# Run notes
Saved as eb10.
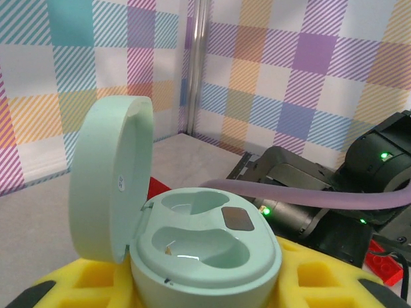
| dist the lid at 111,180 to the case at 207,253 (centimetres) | 3.3 |
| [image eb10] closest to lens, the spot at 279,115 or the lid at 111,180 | lid at 111,180 |
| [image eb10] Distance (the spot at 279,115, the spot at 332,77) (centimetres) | 16.2 |
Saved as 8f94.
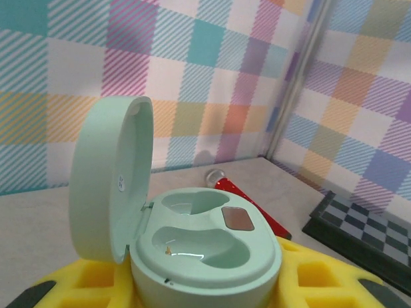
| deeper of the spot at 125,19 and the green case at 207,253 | spot at 125,19 |
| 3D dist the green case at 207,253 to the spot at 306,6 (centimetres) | 84.5 |
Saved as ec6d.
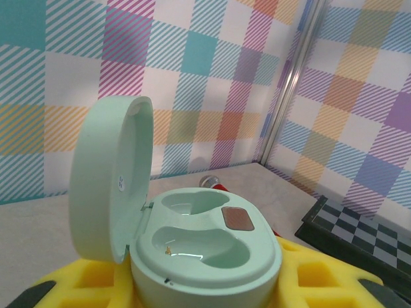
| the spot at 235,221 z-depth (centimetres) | 7.7 |
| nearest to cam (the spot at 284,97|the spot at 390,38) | spot at 390,38 |
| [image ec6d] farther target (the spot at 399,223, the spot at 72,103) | spot at 399,223 |
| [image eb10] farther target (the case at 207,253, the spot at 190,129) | spot at 190,129 |
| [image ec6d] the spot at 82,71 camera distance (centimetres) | 44.9 |
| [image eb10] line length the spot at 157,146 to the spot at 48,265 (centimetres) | 43.4 |
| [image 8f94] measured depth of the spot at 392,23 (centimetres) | 65.5 |
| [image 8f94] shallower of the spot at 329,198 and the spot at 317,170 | spot at 329,198 |
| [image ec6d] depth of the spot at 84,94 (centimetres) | 46.5 |
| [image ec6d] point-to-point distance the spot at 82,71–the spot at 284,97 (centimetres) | 62.8 |
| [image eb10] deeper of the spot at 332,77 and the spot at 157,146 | spot at 157,146 |
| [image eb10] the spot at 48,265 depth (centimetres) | 34.9 |
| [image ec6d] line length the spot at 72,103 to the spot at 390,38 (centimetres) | 76.5 |
